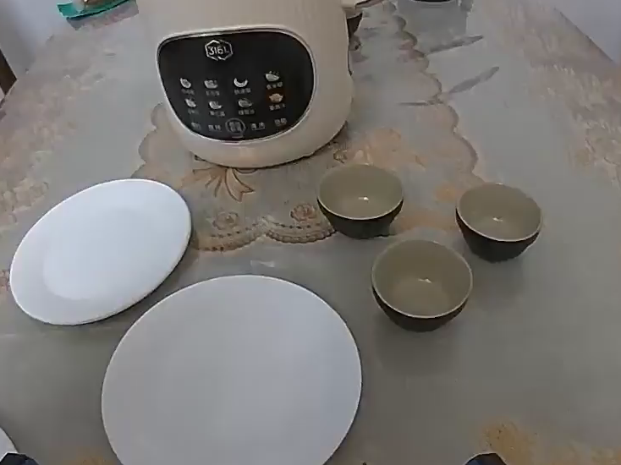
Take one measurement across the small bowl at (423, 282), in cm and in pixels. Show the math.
Physical size ≈ 5.8 cm
Edge pixels: (382, 308), (461, 255)
Size in the image = sqrt((461 - 382)^2 + (308 - 255)^2) = 95 px
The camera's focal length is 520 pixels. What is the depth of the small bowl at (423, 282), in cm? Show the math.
Depth = focal length * physical size / size in the image = 520 * 5.8 / 95 = 31.7 cm
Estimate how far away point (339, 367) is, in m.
0.28
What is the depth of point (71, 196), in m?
0.42
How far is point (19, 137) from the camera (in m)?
0.55
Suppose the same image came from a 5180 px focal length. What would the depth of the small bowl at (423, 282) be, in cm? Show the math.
Depth = focal length * physical size / size in the image = 5180 * 5.8 / 95 = 316.3 cm
